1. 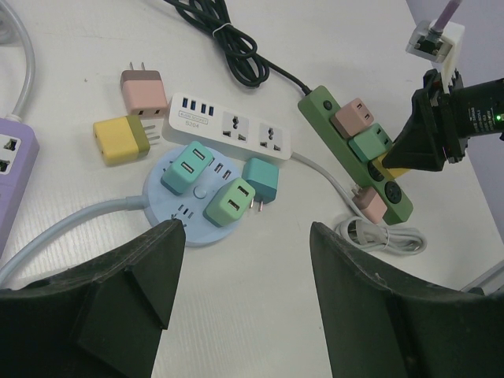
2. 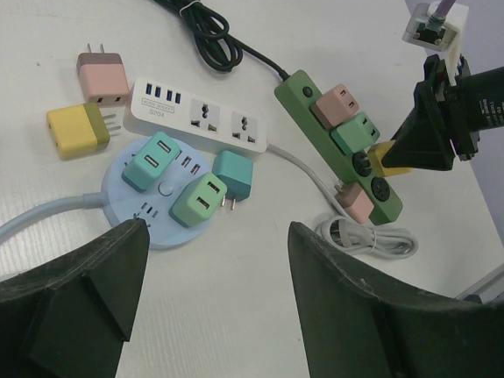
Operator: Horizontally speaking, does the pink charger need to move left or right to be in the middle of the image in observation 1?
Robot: right
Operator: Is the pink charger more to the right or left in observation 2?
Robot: left
